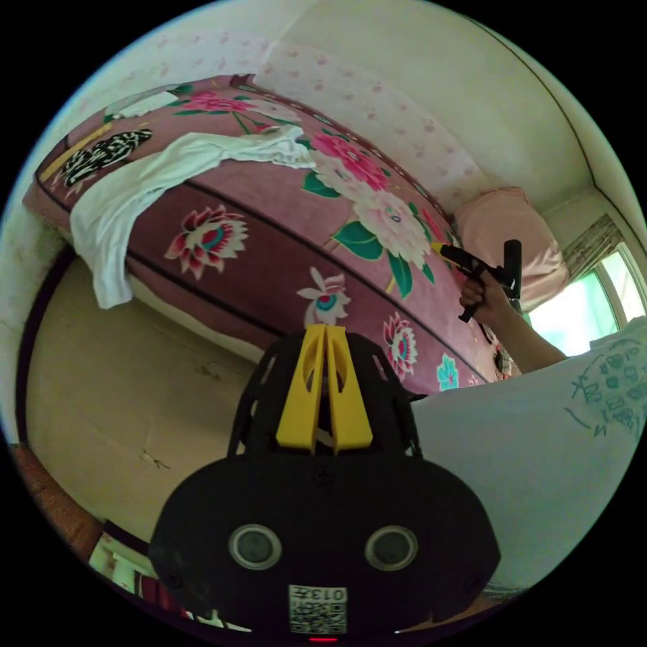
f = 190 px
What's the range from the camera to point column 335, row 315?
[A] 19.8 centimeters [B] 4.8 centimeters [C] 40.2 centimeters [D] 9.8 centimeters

[C] 40.2 centimeters

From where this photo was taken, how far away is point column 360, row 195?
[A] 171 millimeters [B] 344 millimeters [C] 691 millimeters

[C] 691 millimeters

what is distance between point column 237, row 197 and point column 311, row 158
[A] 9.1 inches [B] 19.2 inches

[B] 19.2 inches

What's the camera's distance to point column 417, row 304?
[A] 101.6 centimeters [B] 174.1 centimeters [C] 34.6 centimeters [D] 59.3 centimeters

[D] 59.3 centimeters

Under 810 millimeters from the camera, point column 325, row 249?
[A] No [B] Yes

[B] Yes

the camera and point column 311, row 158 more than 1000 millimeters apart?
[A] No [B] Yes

[A] No

